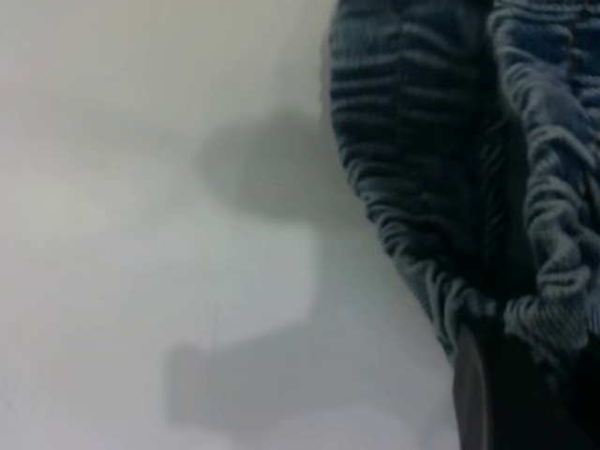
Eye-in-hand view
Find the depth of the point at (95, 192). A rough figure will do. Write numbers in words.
one hundred eighty-five millimetres
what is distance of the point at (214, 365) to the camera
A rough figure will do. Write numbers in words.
one hundred eighty-five millimetres
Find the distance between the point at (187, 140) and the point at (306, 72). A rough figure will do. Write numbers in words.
forty-three millimetres
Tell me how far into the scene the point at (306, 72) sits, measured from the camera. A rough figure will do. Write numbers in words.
one hundred seventy-nine millimetres
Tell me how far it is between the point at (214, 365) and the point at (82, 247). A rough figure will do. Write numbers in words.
fifty-seven millimetres
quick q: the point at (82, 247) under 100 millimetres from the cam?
no
